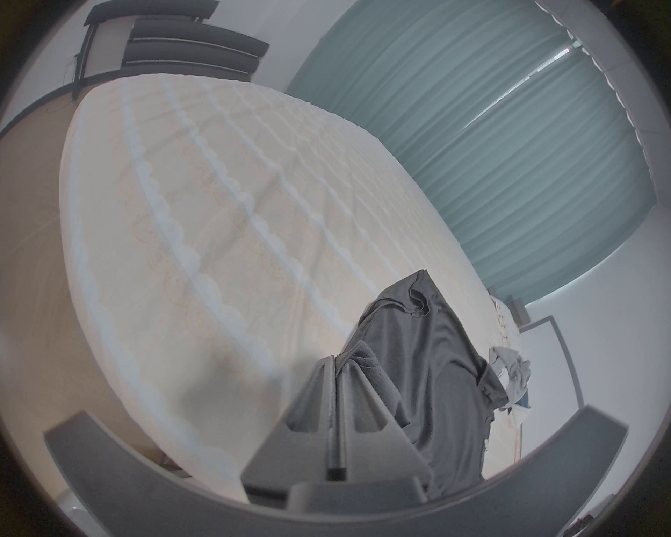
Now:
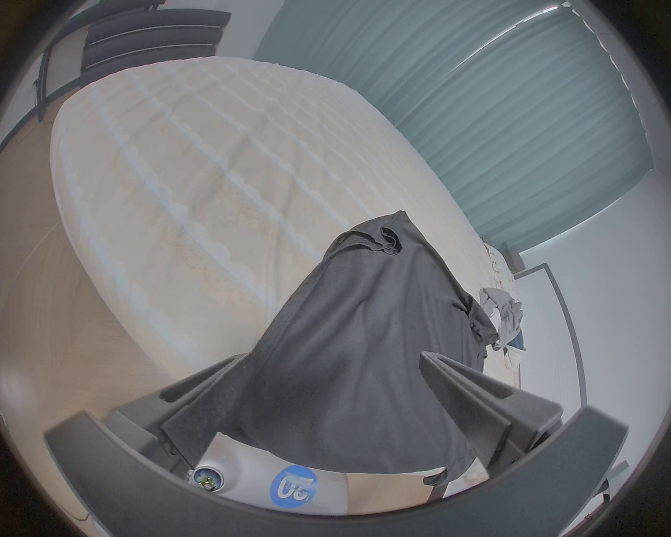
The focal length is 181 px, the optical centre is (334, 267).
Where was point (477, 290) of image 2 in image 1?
[487, 349]
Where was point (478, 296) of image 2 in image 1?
[488, 355]
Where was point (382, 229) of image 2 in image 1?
[410, 291]
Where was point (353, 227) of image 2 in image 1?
[383, 291]
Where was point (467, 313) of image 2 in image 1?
[478, 377]
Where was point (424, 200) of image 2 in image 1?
[440, 256]
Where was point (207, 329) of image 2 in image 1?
[211, 415]
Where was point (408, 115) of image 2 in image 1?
[425, 165]
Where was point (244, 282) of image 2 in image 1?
[260, 361]
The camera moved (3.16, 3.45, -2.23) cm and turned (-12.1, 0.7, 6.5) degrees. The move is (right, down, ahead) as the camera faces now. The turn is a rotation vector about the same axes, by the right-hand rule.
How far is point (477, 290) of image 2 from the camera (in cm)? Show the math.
Same point in image 1: (487, 349)
Lens distortion: too large to triangulate
Estimated depth ≈ 58.3 cm
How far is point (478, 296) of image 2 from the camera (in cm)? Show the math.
Same point in image 1: (488, 355)
Lens distortion: too large to triangulate
Estimated depth ≈ 56.7 cm
